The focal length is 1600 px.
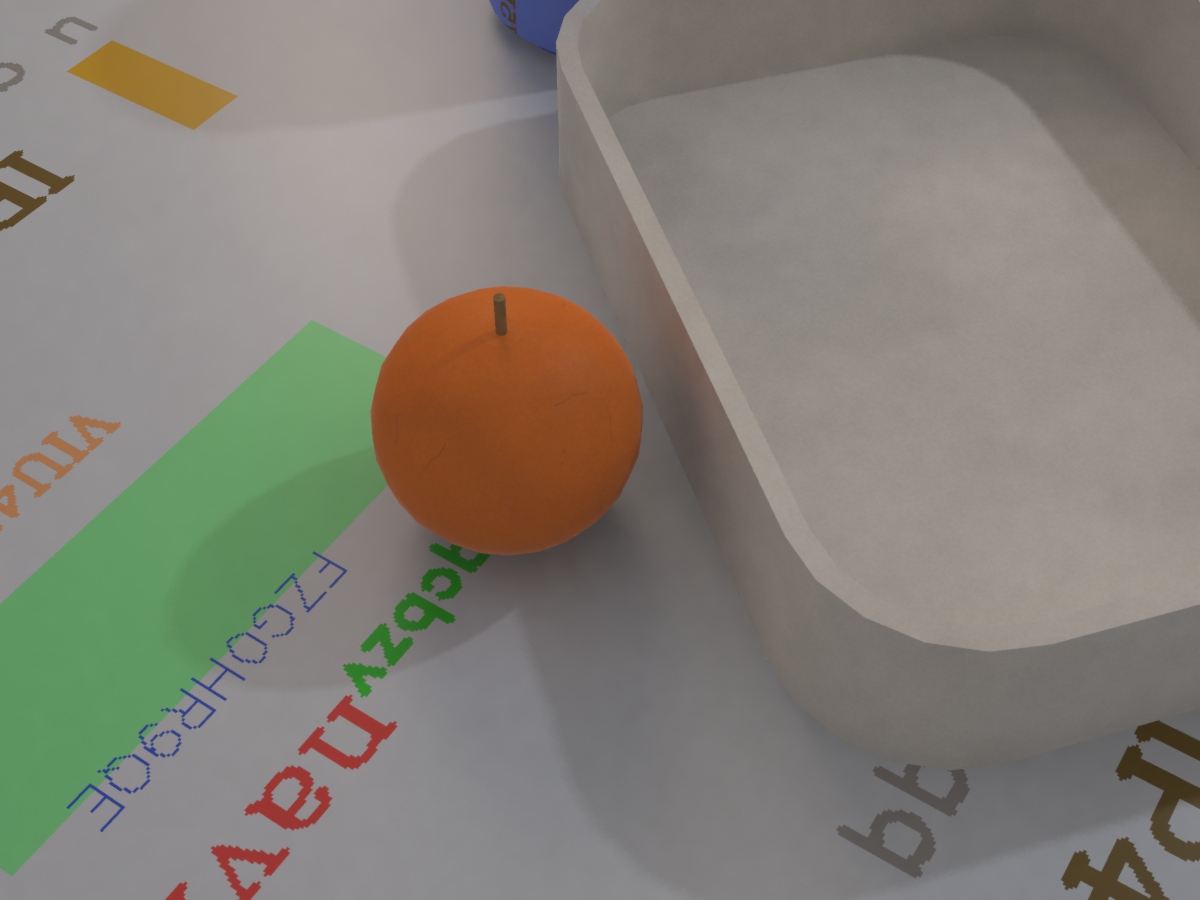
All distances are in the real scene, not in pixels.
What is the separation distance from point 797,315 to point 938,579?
0.089 metres

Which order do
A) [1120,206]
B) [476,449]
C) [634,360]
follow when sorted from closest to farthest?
[476,449], [634,360], [1120,206]

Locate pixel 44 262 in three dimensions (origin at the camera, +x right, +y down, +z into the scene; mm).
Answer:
(-153, -52, 440)

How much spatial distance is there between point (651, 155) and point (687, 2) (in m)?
0.045

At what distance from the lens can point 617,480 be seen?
0.352m

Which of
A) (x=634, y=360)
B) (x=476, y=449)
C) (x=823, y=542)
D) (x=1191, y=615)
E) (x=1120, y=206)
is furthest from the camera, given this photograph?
(x=1120, y=206)

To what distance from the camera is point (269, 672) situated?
1.157 ft

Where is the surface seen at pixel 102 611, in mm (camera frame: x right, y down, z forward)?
(-113, 37, 363)

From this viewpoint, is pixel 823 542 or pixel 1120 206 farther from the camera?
pixel 1120 206

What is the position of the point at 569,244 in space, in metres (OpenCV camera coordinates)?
(-0.008, -0.057, 0.444)

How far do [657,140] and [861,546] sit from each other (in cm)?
15.6

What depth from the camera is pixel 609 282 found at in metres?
0.424

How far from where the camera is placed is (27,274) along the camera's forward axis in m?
0.436

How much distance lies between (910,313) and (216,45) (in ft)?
0.781

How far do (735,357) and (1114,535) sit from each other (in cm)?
10.3

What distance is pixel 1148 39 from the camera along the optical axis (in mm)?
470

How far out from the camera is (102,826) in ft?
1.078

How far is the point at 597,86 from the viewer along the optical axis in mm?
462

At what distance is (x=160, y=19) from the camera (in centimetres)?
51.4

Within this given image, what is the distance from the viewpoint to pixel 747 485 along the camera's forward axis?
1.112 feet

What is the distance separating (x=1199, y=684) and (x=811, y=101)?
220 mm

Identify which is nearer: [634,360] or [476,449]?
[476,449]
